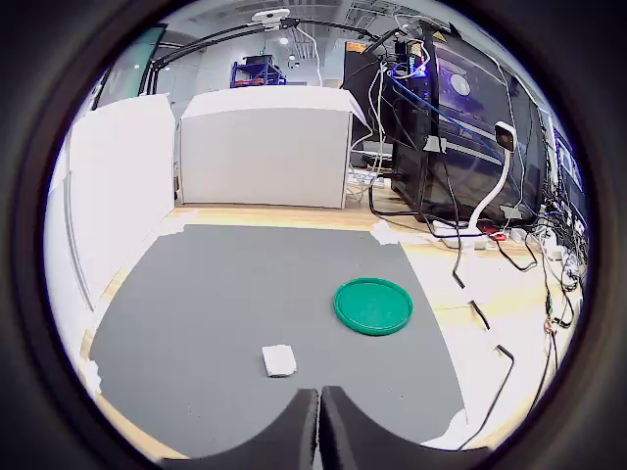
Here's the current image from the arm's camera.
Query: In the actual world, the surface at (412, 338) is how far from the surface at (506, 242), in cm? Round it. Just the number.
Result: 39
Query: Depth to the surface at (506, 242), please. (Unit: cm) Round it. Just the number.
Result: 45
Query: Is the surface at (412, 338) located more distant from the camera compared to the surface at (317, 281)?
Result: No
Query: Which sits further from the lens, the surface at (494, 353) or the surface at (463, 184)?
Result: surface at (463, 184)
